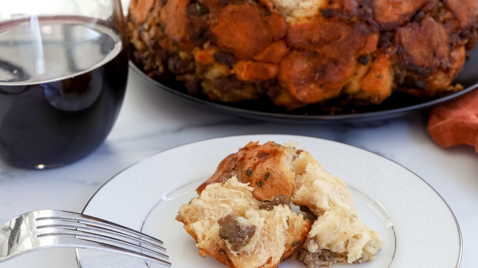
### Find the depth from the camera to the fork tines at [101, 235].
It's about 35.7 cm away.

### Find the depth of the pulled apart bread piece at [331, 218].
It's about 36.4 cm away.

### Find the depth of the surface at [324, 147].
It's about 46.2 cm away.

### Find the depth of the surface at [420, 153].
It's about 49.0 cm away.

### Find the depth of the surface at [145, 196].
It's about 41.7 cm away.

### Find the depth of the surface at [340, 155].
It's about 45.5 cm away.

